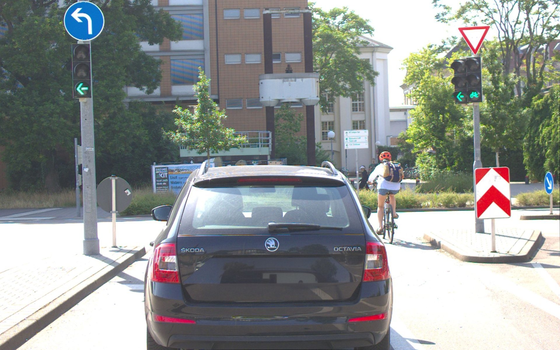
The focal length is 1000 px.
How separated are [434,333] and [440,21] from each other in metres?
66.1

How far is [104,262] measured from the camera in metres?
14.0

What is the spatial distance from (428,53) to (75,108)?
35.6 metres

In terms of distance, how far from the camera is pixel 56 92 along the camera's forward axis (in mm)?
53898

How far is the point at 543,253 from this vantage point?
51.9ft

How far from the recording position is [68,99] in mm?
53178

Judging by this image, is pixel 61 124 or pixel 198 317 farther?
pixel 61 124

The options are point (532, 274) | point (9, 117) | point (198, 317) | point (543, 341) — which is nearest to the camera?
point (198, 317)

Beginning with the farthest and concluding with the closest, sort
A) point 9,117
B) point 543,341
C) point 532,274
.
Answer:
point 9,117, point 532,274, point 543,341

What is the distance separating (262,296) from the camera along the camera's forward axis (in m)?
6.12

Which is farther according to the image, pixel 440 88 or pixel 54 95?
pixel 440 88

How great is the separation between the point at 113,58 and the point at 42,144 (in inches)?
243

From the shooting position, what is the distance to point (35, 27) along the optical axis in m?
51.3

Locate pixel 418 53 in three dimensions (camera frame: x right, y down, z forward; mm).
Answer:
(11230, -9360, 79829)

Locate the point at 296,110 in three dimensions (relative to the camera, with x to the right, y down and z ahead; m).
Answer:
(1.27, -4.21, 69.40)

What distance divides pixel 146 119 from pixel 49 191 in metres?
7.61

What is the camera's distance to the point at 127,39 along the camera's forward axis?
5619cm

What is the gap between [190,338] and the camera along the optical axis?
6246mm

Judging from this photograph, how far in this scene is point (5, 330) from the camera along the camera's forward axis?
27.5 ft

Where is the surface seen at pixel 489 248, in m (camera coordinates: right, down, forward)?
(3.25, 1.18, 15.37)

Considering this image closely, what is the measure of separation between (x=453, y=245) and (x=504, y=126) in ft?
81.5

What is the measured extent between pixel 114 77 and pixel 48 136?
5.13 m

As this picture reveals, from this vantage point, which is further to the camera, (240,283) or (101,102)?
(101,102)
